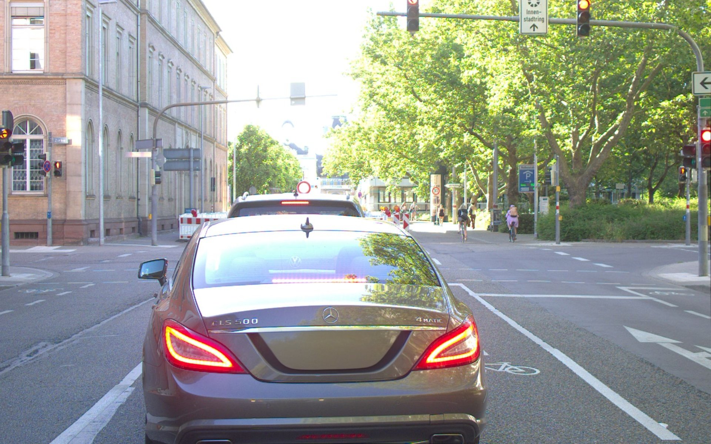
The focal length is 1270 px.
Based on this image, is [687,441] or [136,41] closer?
[687,441]

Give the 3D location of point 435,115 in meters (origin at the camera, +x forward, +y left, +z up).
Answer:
(74.53, -4.83, 5.95)

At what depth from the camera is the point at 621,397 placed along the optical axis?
1009cm

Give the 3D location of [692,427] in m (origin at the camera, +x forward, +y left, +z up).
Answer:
(8.79, -2.35, -1.44)

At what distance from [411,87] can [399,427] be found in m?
67.3

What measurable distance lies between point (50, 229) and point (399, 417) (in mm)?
40215

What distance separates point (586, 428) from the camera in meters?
8.63

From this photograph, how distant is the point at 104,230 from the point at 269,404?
42.0 meters

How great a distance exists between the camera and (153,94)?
57.2 metres

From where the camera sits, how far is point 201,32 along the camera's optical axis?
7326cm

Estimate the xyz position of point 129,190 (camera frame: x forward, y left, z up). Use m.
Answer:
(52.69, 9.28, 1.11)

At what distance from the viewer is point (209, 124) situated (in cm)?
7724

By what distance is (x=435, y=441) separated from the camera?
610 cm

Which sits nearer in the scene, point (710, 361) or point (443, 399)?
point (443, 399)

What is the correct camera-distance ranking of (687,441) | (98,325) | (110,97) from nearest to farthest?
(687,441), (98,325), (110,97)

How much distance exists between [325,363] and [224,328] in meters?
0.52

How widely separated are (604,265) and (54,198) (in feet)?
70.8

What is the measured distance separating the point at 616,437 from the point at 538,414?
3.18 feet

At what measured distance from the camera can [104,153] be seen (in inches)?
1863

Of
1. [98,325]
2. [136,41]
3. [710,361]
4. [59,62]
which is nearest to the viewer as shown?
[710,361]

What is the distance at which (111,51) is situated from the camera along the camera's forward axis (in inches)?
1776

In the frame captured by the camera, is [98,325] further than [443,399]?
Yes

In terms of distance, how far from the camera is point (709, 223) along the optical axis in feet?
159
